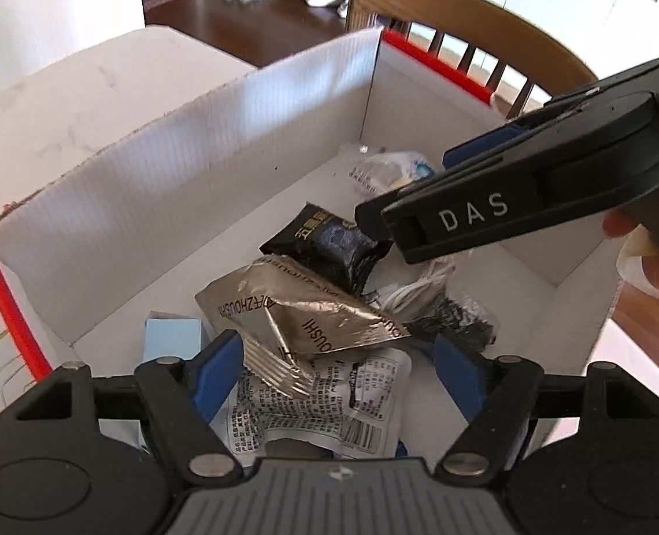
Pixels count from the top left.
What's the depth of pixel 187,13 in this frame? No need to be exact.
190cm
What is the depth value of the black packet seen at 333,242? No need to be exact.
25cm
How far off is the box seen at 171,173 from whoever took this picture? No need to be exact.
22cm
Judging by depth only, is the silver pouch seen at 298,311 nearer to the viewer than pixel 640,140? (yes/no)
no
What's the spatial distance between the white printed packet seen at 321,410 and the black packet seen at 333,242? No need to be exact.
10cm
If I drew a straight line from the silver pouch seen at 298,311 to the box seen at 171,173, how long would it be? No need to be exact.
10cm
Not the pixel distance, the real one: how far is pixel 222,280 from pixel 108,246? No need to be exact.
7cm
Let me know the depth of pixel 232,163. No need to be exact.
25cm
